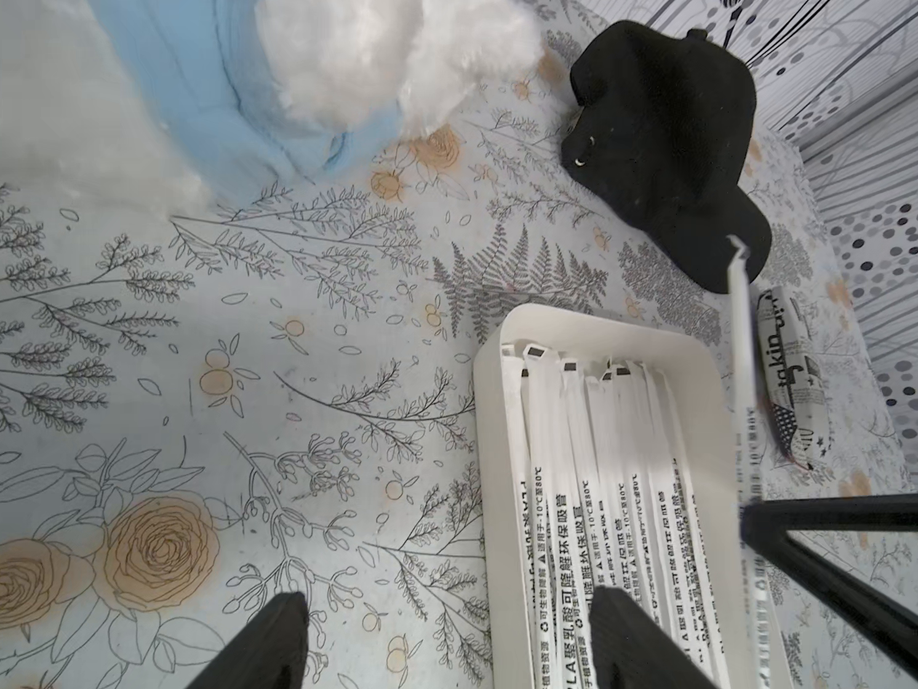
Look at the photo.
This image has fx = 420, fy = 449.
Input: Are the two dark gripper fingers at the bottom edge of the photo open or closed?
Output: They are open
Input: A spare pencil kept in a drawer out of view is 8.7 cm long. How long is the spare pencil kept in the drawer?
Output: The spare pencil is 8.7 cm long.
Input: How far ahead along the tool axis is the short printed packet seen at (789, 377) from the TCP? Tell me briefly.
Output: Roughly 26.2 centimetres ahead of the tips.
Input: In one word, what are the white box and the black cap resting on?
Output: Tablecloth
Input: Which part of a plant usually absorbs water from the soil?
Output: The roots usually absorb water from the soil.
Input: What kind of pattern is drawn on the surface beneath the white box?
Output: Flowers and leafy sprigs
